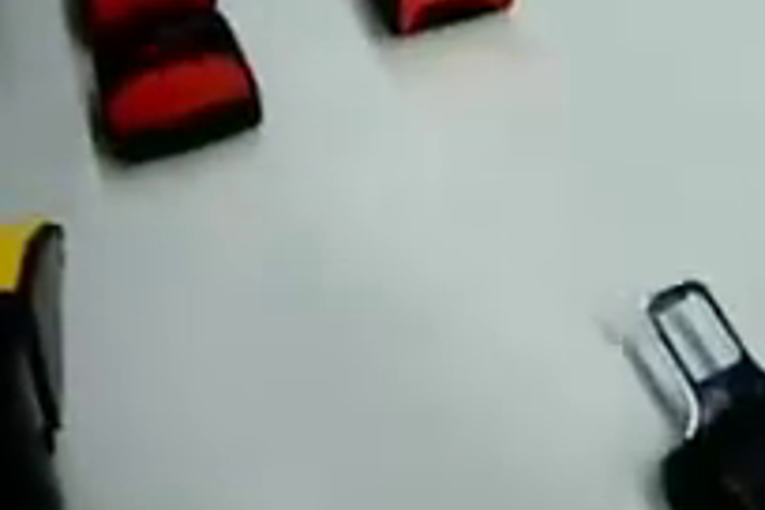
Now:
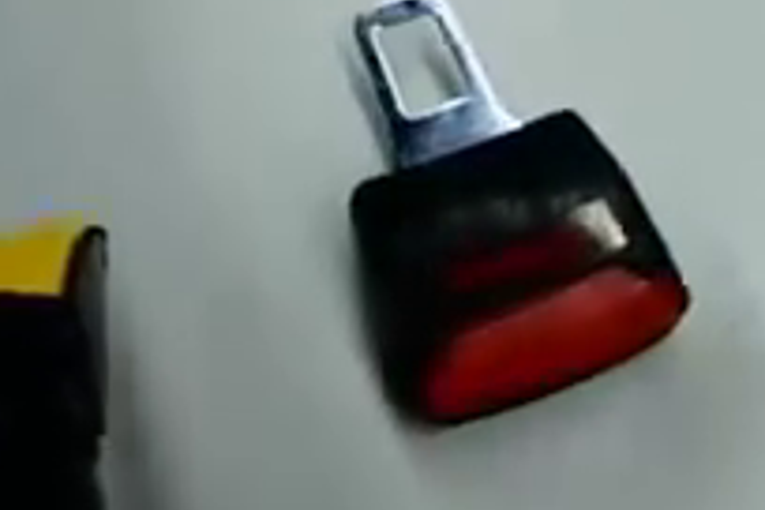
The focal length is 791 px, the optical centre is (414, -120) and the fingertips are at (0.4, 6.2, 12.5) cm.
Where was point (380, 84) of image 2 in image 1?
[672, 355]
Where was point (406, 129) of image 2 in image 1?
[698, 390]
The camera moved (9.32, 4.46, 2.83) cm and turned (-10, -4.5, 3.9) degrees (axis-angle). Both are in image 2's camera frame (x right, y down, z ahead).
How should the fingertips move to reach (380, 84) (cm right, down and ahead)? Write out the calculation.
Same point in image 1: (672, 355)
Lens distortion: too large to triangulate
Estimated depth ≈ 16.1 cm
Right of the camera = (x − centre x) × depth / focal length = (380 − 414) × 16.1 / 791 = -0.7 cm
Down from the camera = (y − centre y) × depth / focal length = (84 − (-120)) × 16.1 / 791 = 4.2 cm
Offset = (right, down, depth) − fingertips = (-0.7, 4.2, 16.1) − (0.4, 6.2, 12.5) = (-1.1, -2.0, 3.6) cm
Would the fingertips close on that exact spot? no
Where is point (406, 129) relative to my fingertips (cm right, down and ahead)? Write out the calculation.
Same point in image 1: (698, 390)
Lens distortion: too large to triangulate
Estimated depth ≈ 15.1 cm
Right of the camera ≈ -0.1 cm
Down from the camera ≈ 4.9 cm
Offset = (right, down, depth) − fingertips = (-0.1, 4.9, 15.1) − (0.4, 6.2, 12.5) = (-0.5, -1.3, 2.6) cm
Would the fingertips close on that exact spot? no
